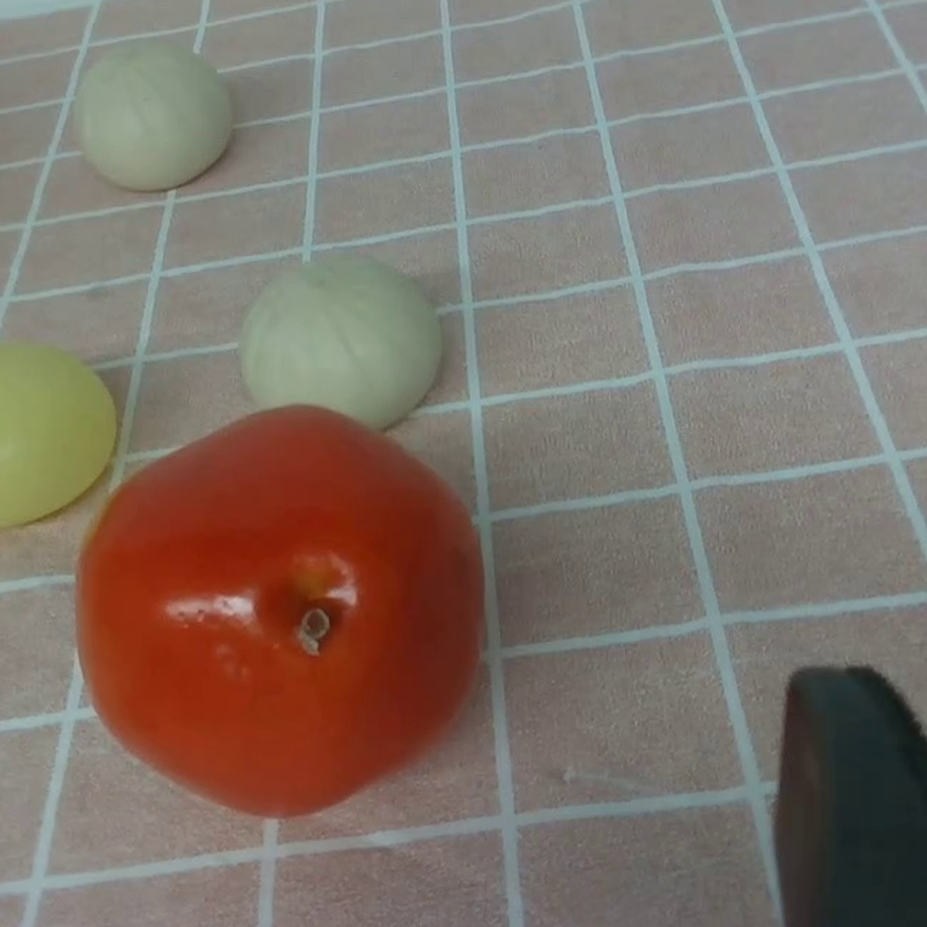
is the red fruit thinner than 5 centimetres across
no
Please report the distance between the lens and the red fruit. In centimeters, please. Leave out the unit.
22.1
